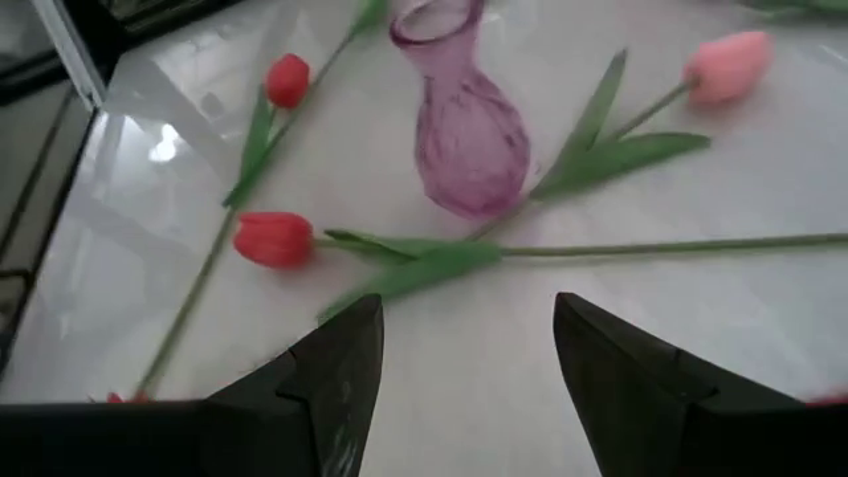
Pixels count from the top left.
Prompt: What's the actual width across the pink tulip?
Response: roughly 4 cm

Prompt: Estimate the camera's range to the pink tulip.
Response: Close to 22 cm.

